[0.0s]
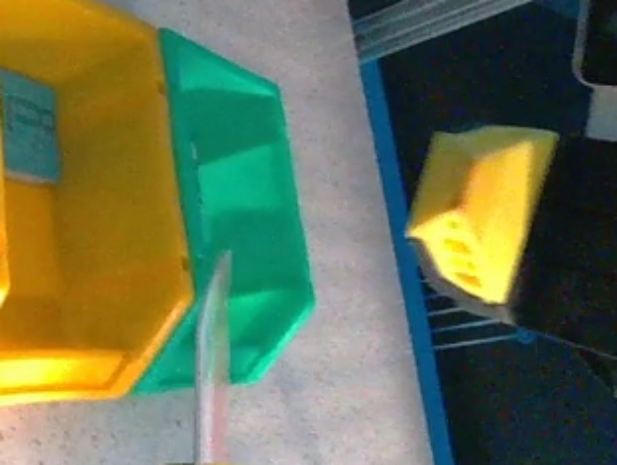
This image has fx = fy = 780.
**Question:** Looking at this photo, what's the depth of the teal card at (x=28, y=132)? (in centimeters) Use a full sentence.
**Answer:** In this image, the depth of the teal card at (x=28, y=132) is roughly 37.8 cm.

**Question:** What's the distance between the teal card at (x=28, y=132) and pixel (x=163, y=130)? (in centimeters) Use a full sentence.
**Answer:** The estimated distance from pixel (x=163, y=130) to the teal card at (x=28, y=132) is 7.3 cm.

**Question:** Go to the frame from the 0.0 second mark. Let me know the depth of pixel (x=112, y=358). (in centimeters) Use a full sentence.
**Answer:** The distance from the camera to pixel (x=112, y=358) is 35.0 cm.

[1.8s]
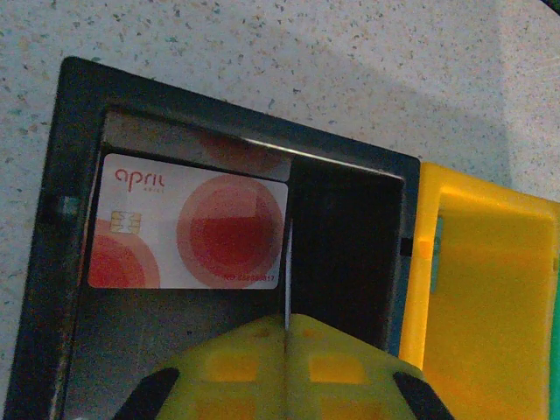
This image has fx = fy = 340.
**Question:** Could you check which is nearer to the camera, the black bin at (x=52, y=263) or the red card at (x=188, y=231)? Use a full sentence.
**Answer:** Of the black bin at (x=52, y=263) and the red card at (x=188, y=231), the one in front from the camera's view is the black bin.

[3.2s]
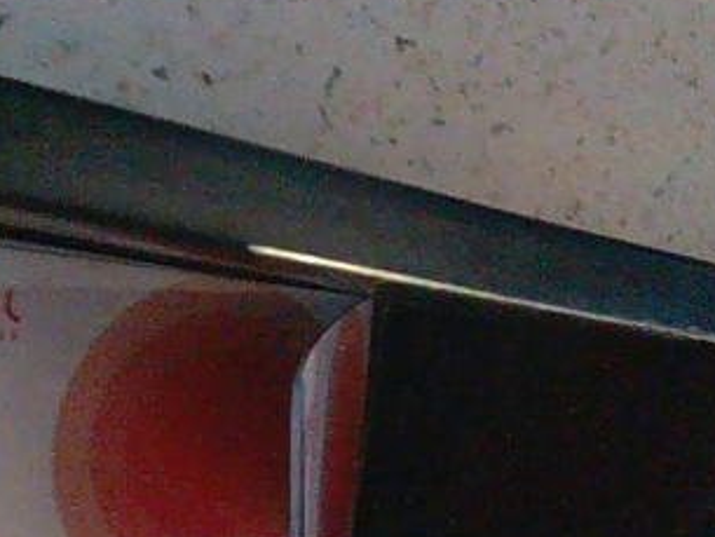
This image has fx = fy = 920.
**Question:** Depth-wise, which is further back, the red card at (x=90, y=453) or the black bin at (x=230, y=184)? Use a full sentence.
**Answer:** From the camera's viewpoint, the farther of the red card at (x=90, y=453) and the black bin at (x=230, y=184) is the red card.

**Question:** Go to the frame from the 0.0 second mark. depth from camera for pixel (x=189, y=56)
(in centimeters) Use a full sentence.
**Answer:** The range from the camera to pixel (x=189, y=56) is 40.6 cm.

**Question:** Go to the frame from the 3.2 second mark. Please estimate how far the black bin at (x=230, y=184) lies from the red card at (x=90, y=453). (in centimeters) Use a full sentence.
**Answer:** The actual distance between the black bin at (x=230, y=184) and the red card at (x=90, y=453) is close to 7.2 cm.

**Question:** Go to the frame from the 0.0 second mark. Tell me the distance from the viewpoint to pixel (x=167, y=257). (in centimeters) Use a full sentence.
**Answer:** Pixel (x=167, y=257) sits 35.6 cm from the camera.

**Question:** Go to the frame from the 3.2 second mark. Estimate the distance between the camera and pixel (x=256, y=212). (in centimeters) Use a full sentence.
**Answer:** The photo places pixel (x=256, y=212) at a depth of 8.3 cm.

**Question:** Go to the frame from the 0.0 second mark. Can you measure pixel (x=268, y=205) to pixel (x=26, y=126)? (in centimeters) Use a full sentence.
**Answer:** The direct distance between pixel (x=268, y=205) and pixel (x=26, y=126) works out to 15.6 cm.

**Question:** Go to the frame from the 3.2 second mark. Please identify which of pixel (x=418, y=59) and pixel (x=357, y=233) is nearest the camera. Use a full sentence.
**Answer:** Looking at pixel (x=418, y=59) and pixel (x=357, y=233), the camera sits closer to pixel (x=357, y=233).

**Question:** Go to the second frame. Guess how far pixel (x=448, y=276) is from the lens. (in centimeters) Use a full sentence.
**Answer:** In camera coordinates, pixel (x=448, y=276) has a depth of 23.3 cm.

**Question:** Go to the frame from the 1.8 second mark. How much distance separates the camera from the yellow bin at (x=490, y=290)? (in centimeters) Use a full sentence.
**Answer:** Along the camera's viewing axis, the yellow bin at (x=490, y=290) is 20.7 cm out.

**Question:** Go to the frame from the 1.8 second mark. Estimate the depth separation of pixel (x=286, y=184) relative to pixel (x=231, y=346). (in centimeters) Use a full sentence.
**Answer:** Compared with pixel (x=231, y=346), pixel (x=286, y=184) is farther from the lens by 10.3 cm.

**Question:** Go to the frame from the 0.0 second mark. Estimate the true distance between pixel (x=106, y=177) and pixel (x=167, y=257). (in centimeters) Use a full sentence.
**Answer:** Taking depth into account, pixel (x=106, y=177) and pixel (x=167, y=257) are 5.7 cm apart.

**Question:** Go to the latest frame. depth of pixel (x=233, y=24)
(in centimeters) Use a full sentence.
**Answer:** Pixel (x=233, y=24) sits 16.3 cm from the camera.

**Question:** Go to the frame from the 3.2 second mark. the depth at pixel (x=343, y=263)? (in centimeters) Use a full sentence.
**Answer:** From where the picture was taken, pixel (x=343, y=263) is about 8.8 cm away.

